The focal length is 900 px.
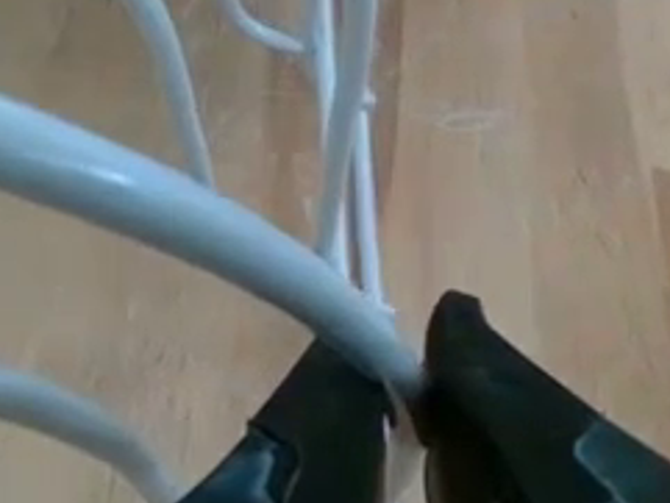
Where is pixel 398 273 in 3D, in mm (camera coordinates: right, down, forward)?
(18, 6, 255)

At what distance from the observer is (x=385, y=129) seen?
0.909 ft

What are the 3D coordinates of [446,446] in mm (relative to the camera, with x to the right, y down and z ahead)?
(10, 18, 86)

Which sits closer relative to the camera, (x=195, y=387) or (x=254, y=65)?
(x=195, y=387)

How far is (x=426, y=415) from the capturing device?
9.2 cm

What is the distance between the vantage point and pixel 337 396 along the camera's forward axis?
0.264 ft

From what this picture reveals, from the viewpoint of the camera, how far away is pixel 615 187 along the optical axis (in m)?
0.29

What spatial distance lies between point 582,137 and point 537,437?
0.24 meters

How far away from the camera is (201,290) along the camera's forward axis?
9.35 inches

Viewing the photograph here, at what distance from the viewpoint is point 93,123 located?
0.25 meters

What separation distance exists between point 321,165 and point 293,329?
0.174 ft

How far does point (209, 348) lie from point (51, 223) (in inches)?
2.13

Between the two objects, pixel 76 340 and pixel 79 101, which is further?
pixel 79 101

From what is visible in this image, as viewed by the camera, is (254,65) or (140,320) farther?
(254,65)

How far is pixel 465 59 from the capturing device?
0.978ft

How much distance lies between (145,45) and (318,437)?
21.7 centimetres

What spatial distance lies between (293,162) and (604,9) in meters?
0.14

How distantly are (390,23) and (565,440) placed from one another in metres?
0.24

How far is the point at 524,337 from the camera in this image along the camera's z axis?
0.26 meters

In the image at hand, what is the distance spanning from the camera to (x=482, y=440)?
75 mm

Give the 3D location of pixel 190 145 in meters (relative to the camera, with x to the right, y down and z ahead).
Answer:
(-0.041, -0.030, 0.255)
